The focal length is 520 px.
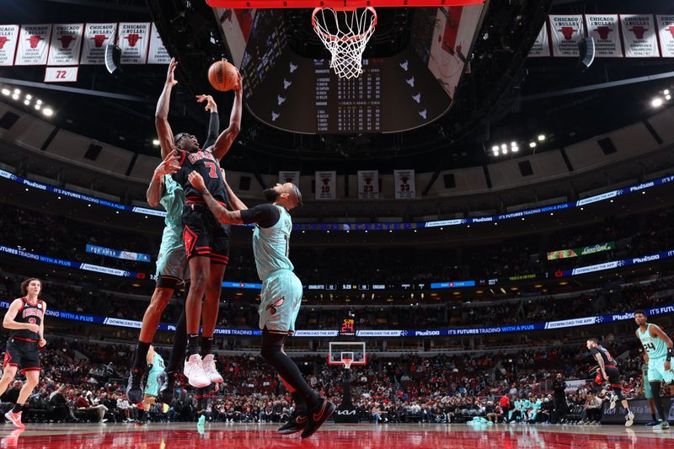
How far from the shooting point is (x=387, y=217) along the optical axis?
115ft

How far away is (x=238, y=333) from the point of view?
31.1 metres

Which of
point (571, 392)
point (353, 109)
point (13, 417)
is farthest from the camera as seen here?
point (571, 392)

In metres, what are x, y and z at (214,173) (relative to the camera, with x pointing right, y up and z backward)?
(-1.16, 0.49, -4.95)

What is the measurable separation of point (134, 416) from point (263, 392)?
14115mm

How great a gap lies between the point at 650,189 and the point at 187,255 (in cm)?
2904

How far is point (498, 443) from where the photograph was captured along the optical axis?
4773mm

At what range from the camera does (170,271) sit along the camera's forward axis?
4.88 metres

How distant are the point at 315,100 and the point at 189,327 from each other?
1533 centimetres

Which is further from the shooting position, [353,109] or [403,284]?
[403,284]

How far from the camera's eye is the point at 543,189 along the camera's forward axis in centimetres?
3222

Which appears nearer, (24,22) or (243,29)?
(243,29)

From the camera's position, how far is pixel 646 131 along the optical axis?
28.3 metres

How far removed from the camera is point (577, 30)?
1634 cm

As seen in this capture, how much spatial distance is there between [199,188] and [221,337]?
3040 cm

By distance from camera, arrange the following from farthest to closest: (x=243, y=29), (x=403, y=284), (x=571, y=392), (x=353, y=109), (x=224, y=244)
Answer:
(x=403, y=284)
(x=571, y=392)
(x=353, y=109)
(x=243, y=29)
(x=224, y=244)

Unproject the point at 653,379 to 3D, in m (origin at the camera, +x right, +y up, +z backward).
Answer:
(5.51, -2.70, -9.10)

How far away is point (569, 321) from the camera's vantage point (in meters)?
29.0

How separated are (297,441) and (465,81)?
1664 centimetres

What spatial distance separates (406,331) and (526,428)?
21334 mm

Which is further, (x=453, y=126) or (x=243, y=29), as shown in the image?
(x=453, y=126)

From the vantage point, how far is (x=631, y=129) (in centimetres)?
2864

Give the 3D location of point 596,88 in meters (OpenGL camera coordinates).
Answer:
(10.23, 5.34, -20.58)
